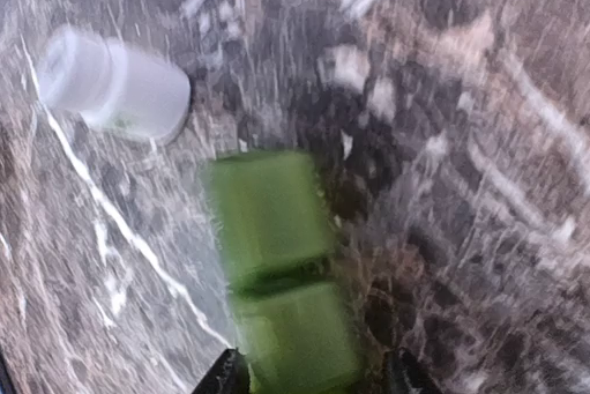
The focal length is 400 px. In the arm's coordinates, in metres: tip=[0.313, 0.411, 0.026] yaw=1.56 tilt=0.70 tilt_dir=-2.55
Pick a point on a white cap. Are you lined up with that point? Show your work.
White cap: at (75, 66)
Going straight down, the gripper lands at: (316, 367)
Gap right in the image ≈ -0.058 m
Gap up in the image ≈ 0.080 m
Image right, in the arm's axes = (cos(yaw), sin(yaw)) = (cos(1.56), sin(1.56)) = (0.011, 1.000)
Image up, in the arm's axes = (-sin(yaw), cos(yaw)) = (-1.000, 0.011)
Move = gap right × image right + gap up × image up = -0.058 × (0.011, 1.000) + 0.080 × (-1.000, 0.011) = (-0.081, -0.057) m
Goal = tip + move = (0.313, 0.411) + (-0.081, -0.057) = (0.232, 0.354) m
Length of the move = √((-0.081)² + (-0.057)²) = 0.099 m
Lined up (within 0.02 m)? 0.099 ≥ 0.02, so no
